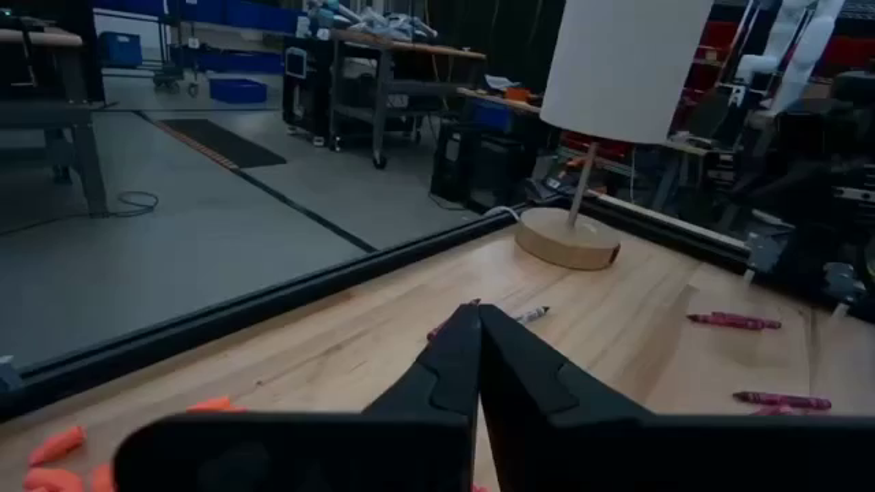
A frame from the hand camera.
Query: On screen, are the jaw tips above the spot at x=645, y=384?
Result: Yes
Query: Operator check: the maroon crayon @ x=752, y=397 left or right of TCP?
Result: Right
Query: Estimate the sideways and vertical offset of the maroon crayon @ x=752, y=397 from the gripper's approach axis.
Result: Right: 26.2 centimetres / down: 19.7 centimetres
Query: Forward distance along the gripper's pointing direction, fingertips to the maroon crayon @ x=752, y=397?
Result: 22.1 centimetres
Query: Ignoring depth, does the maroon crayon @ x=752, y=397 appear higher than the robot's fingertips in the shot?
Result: No
